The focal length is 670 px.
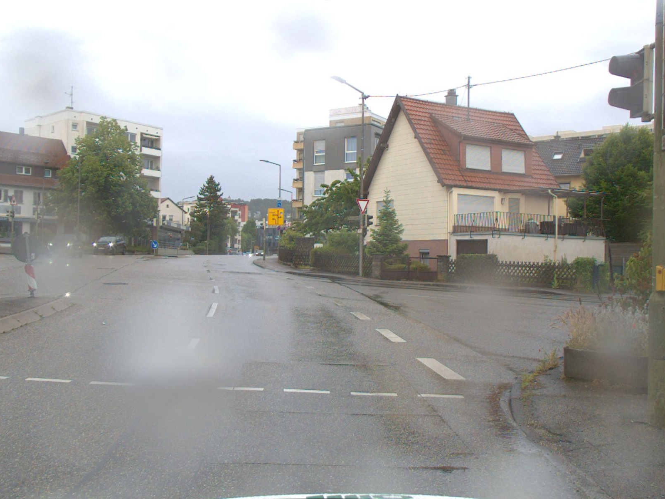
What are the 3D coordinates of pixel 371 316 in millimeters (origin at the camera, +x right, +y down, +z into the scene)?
(858, 1382, 14625)

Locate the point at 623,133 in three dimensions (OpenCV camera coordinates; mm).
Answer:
(17657, -6700, 40961)

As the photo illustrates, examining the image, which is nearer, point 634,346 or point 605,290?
point 634,346

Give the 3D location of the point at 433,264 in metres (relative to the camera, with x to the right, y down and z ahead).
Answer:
(5.08, 0.72, 33.79)

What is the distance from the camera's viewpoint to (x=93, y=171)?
69.0 m

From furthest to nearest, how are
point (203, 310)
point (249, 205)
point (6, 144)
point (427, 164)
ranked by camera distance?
point (6, 144), point (249, 205), point (427, 164), point (203, 310)

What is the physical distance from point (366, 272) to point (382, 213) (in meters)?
2.95

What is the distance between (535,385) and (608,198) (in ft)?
119

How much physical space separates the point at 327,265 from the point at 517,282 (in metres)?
10.9

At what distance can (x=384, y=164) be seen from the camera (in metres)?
37.7

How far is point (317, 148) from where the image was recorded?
64819 mm

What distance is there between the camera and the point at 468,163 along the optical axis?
34.1 metres

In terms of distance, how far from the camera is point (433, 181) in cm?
3390

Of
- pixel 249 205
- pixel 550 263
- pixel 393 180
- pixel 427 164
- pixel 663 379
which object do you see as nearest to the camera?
pixel 663 379

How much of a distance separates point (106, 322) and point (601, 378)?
28.1 ft

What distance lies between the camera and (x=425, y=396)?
704 cm

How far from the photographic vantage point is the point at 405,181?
35.9 m

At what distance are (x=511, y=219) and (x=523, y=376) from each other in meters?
27.6

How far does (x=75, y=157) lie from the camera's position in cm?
7183

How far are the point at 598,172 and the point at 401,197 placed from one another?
13.2 metres

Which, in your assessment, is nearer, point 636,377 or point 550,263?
point 636,377

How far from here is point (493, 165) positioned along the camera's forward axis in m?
34.9

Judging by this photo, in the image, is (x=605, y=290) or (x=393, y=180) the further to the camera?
(x=393, y=180)
